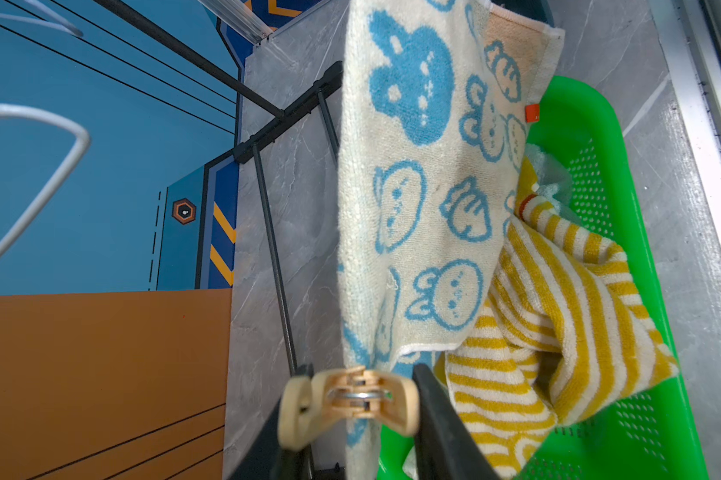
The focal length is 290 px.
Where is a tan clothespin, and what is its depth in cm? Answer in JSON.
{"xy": [354, 399], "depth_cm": 7.5}
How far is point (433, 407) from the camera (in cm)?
7.5
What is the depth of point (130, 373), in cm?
44.6
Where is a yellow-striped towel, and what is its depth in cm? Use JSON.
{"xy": [566, 301], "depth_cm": 21.0}
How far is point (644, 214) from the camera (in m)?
0.300
